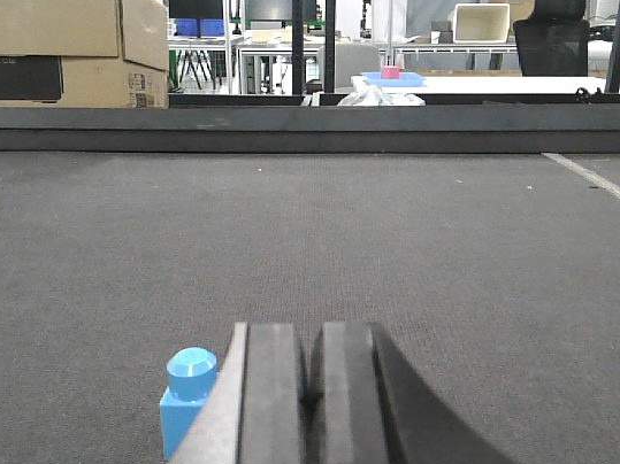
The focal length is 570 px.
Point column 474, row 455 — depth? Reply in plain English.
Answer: 7.7 centimeters from the camera.
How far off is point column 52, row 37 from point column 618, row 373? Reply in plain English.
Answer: I get 118.4 centimeters.
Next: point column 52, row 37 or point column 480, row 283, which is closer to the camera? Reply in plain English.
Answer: It's point column 480, row 283.
